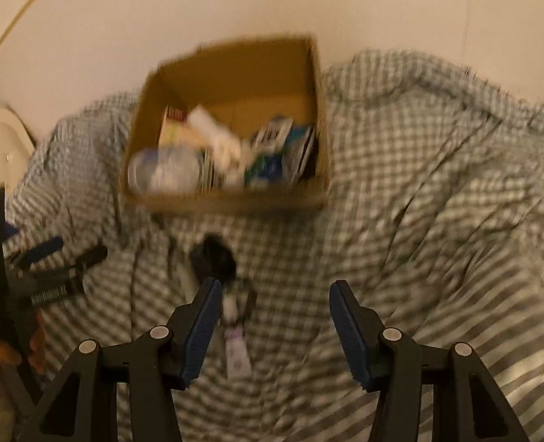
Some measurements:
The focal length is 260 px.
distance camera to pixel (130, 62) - 43.7 centimeters
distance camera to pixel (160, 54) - 44.3 centimeters
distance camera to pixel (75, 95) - 45.1 centimeters
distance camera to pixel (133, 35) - 39.1 centimeters
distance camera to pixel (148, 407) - 4.6 centimeters
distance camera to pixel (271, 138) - 33.8 centimeters
